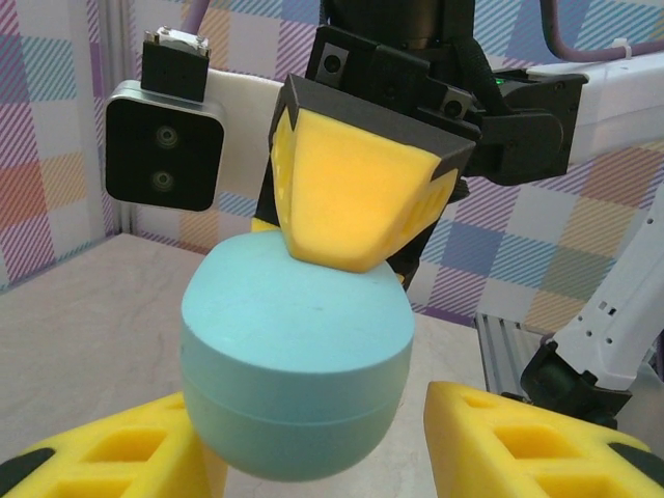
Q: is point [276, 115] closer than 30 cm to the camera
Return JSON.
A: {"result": true}
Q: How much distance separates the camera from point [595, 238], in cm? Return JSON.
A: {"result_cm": 66.3}
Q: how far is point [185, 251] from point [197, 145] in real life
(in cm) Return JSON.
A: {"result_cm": 68.4}
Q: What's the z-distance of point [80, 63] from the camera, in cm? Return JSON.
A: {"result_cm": 67.3}
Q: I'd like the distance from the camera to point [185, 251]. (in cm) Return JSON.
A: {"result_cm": 79.4}
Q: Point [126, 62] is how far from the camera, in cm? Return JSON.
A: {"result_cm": 72.5}
